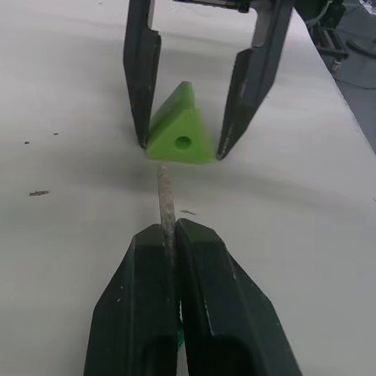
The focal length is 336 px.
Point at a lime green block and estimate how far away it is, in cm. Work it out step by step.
Position in the image: (180, 134)
Opposite edges: (180, 83), (180, 162)
Span in pixels = 162 - 83 = 79 px
True span ≈ 3.8 cm
Depth = focal length · true span / span in pixels = 336 · 3.8 / 79 = 16.2 cm
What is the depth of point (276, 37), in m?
0.141
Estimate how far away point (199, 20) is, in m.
0.312
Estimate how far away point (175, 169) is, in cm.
15.8
